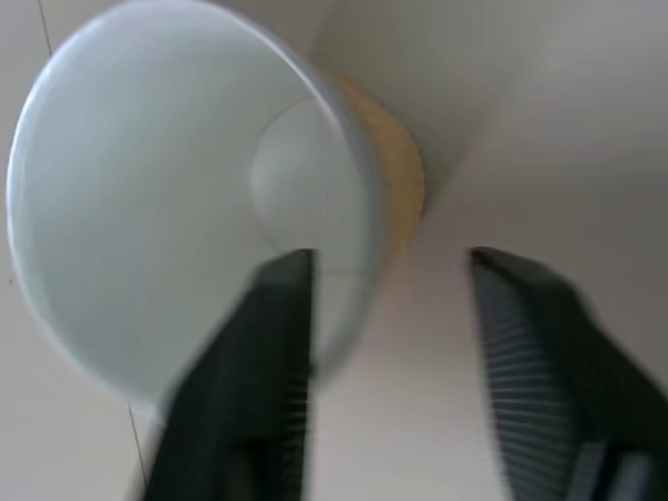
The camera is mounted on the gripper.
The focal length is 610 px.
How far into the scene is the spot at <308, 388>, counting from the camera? Depth: 0.079 meters.
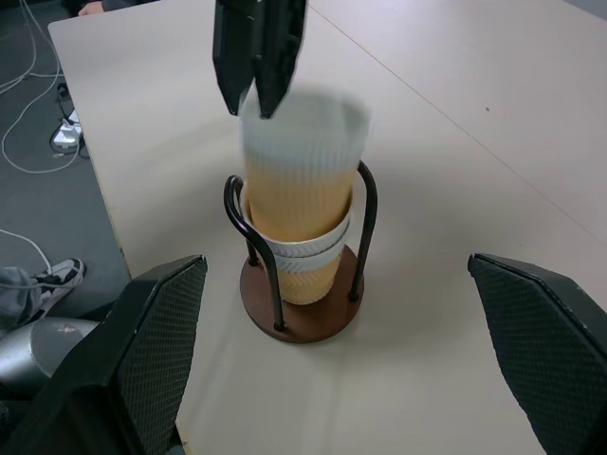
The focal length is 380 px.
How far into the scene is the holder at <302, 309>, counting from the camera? Depth: 0.296 meters.
